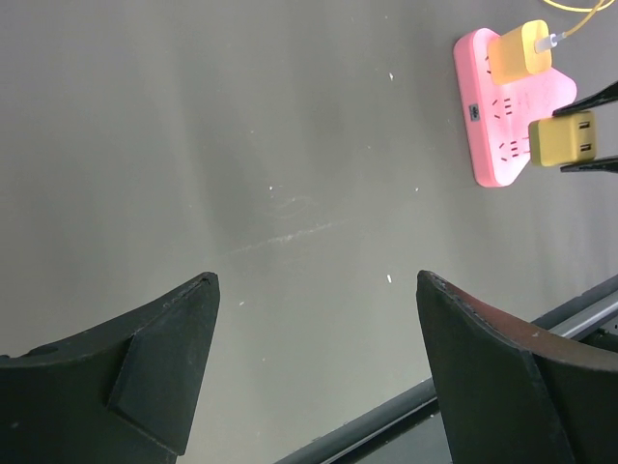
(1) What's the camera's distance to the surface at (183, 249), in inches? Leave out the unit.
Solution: 10.7
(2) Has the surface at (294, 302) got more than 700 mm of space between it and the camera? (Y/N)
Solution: N
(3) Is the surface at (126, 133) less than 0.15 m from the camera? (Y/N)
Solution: N
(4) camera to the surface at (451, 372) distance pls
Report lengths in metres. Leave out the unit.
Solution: 0.109
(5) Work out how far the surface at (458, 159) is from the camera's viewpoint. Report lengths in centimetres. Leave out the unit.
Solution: 38.5
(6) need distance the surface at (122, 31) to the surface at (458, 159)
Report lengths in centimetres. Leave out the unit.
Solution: 31.3
